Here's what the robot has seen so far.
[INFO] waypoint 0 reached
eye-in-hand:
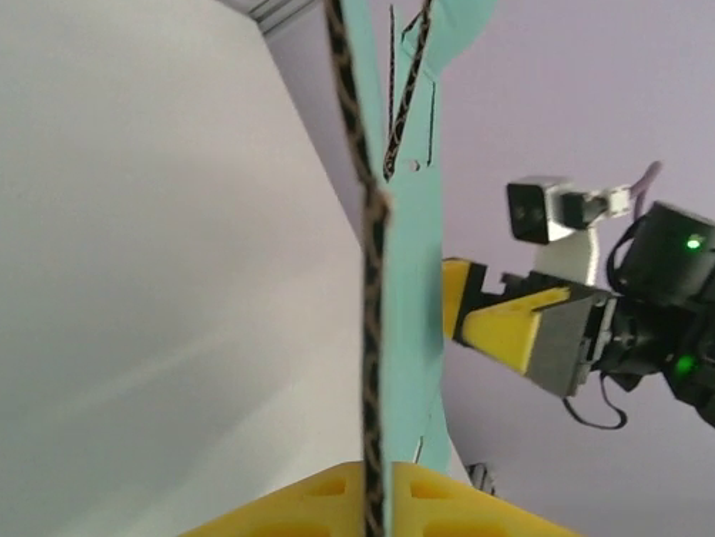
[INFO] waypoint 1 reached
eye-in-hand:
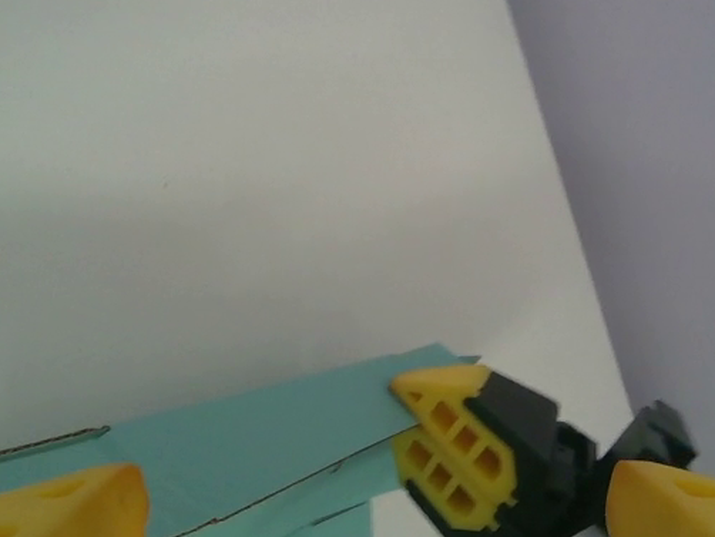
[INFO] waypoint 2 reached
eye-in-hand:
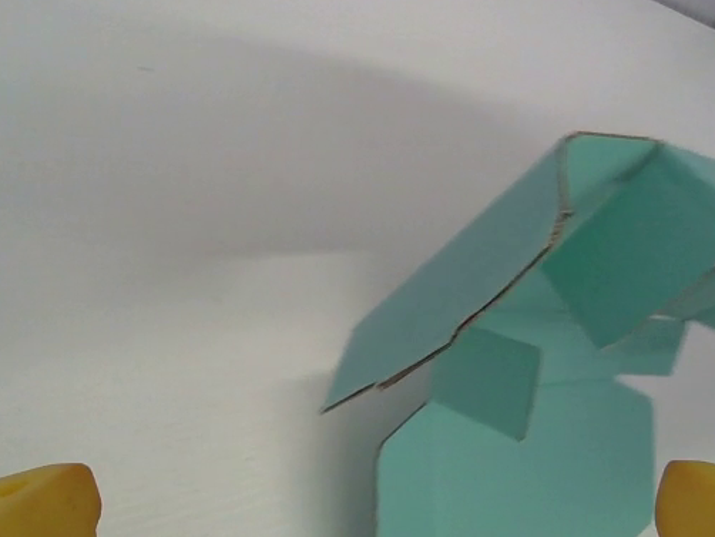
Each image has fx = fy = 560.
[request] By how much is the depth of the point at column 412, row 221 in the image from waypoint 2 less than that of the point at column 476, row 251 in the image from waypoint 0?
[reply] 46.4 cm
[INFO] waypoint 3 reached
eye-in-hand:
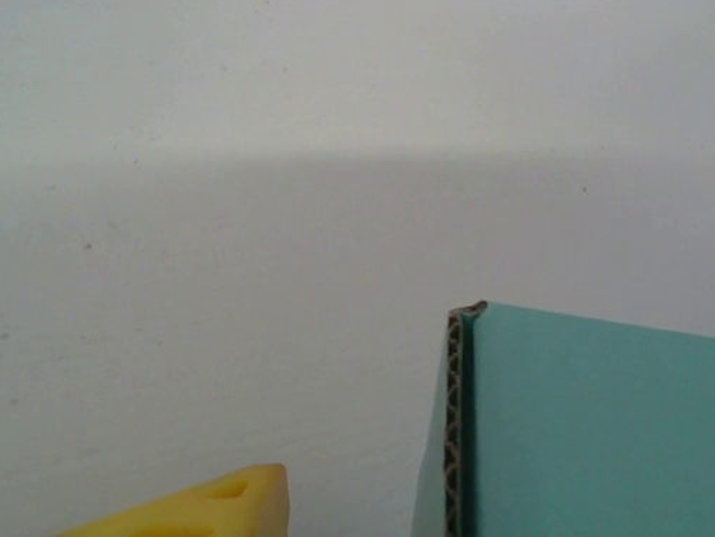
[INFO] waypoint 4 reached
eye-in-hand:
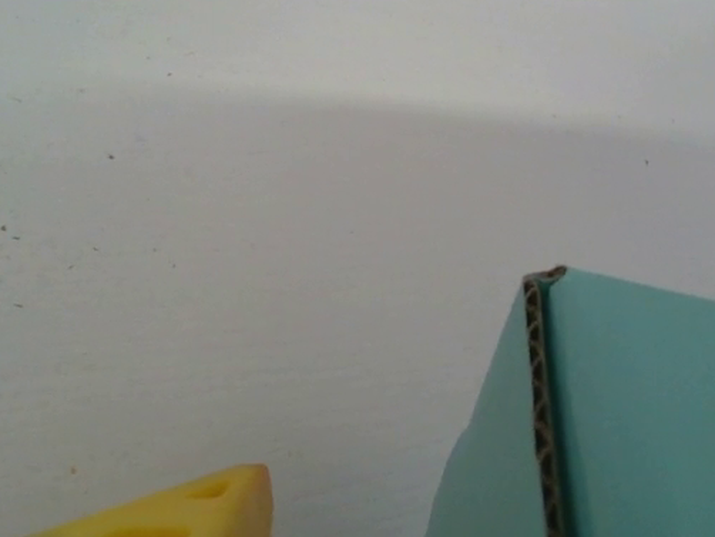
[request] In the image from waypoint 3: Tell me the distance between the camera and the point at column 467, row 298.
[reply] 17.7 cm
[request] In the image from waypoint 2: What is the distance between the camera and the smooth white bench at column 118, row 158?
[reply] 23.3 cm
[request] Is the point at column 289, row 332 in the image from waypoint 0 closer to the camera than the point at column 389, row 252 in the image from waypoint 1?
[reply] no
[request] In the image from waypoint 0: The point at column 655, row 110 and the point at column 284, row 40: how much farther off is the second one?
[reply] 10.9 cm
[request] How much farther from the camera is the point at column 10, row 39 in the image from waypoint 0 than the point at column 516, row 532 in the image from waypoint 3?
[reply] 29.0 cm
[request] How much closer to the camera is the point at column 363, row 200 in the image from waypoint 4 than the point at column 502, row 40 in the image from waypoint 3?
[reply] 8.6 cm
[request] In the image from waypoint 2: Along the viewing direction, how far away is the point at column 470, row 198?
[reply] 34.7 cm
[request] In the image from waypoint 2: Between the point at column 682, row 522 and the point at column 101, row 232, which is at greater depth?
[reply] the point at column 101, row 232
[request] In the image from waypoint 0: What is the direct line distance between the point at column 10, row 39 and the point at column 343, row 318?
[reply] 41.3 cm
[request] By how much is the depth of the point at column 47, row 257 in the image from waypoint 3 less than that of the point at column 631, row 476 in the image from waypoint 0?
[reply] 69.8 cm
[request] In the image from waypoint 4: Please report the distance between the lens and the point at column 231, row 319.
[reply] 12.8 cm
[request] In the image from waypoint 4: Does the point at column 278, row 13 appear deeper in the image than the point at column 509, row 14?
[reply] no
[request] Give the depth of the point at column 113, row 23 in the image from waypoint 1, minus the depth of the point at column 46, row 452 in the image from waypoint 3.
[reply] 15.1 cm
